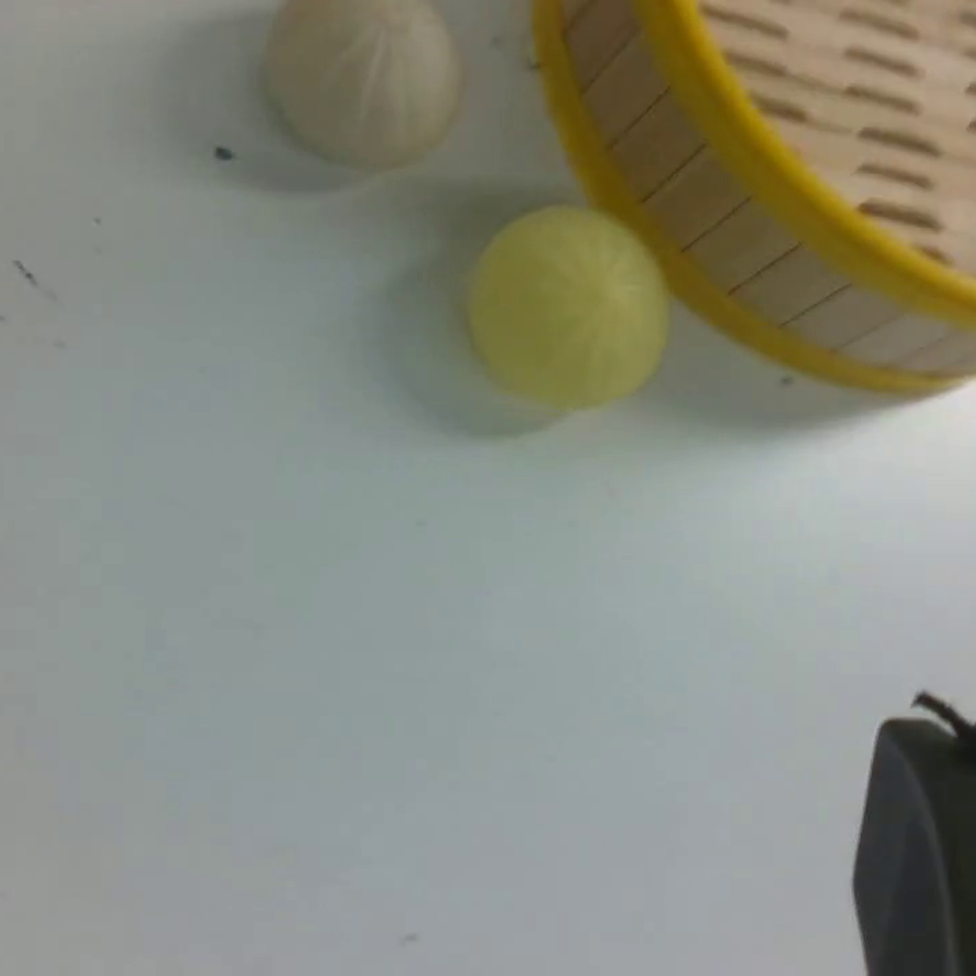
Ignore everything else; how wide is the outer yellow bun at (x=570, y=293)? Answer: 2.0 inches.
Quick one: depth of the steamer basket? Answer: 14.6 inches.
What is the direct line distance between the steamer basket at (x=919, y=178) and the outer yellow bun at (x=570, y=293)? Answer: 5.3 inches.
